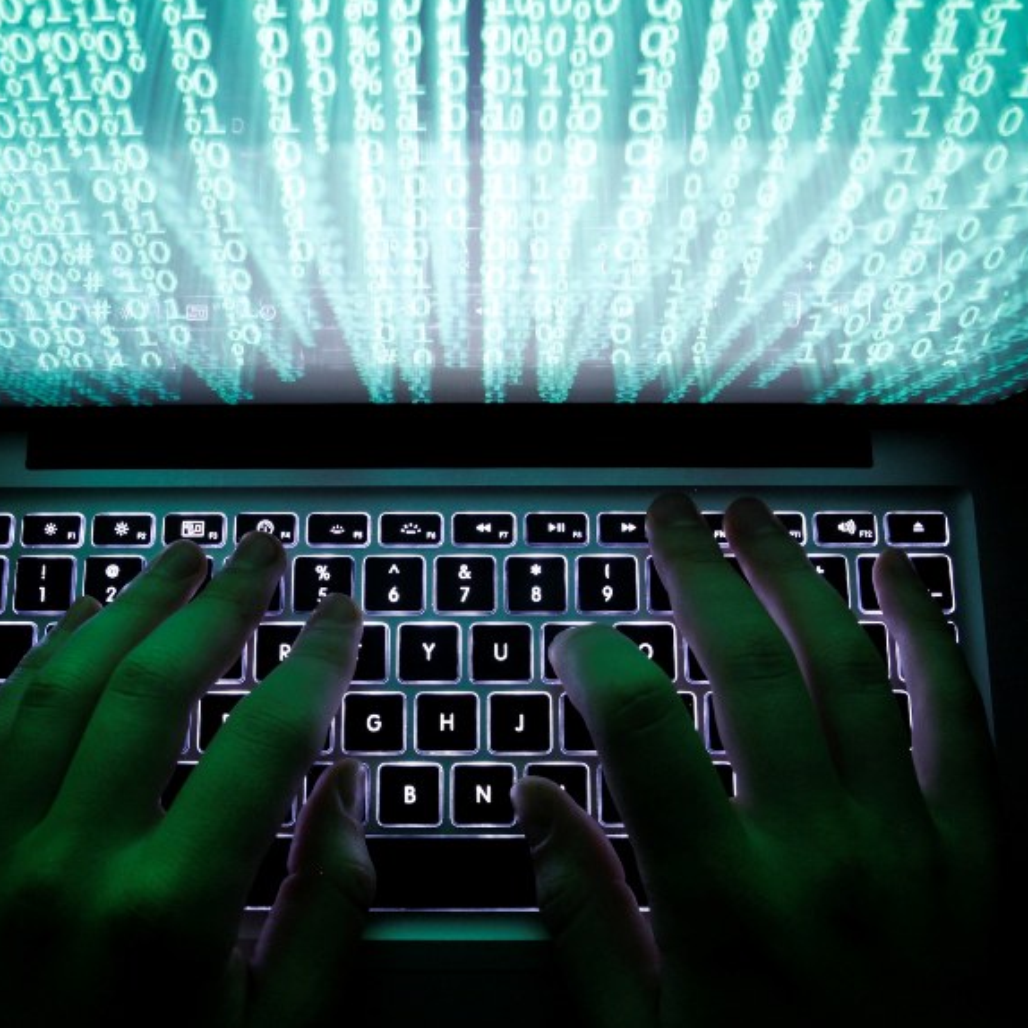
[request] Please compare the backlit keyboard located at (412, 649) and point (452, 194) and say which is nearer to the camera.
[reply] point (452, 194)
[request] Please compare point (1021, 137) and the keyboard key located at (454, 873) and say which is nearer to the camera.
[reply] point (1021, 137)
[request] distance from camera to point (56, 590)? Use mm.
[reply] 252 mm
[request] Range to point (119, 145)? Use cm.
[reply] 18.2 cm
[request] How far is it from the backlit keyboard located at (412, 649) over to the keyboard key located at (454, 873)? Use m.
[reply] 0.057 m
